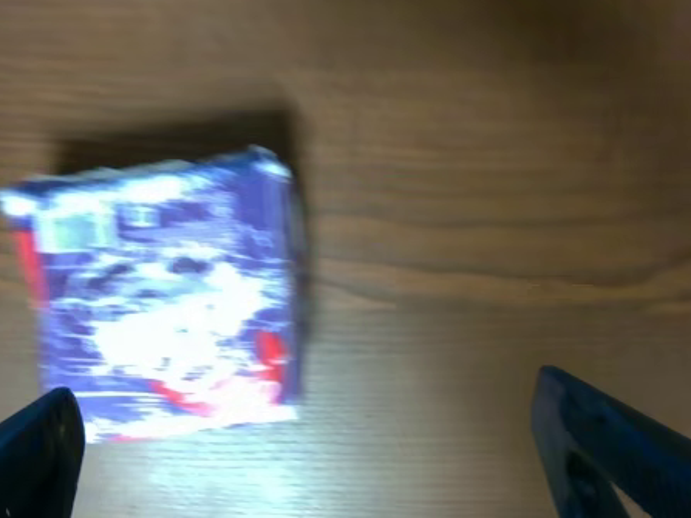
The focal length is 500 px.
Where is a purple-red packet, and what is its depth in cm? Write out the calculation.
Position in the image: (161, 241)
Edges: (141, 167), (177, 434)
Apparent span = √((177 - 141)² + (434 - 167)²) = 269 px
Real span ≈ 12.3 cm
Depth = focal length · real span / apparent span = 500 · 12.3 / 269 = 22.9 cm
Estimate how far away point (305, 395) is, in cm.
28.8
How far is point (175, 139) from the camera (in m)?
0.267
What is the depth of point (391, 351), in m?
0.284
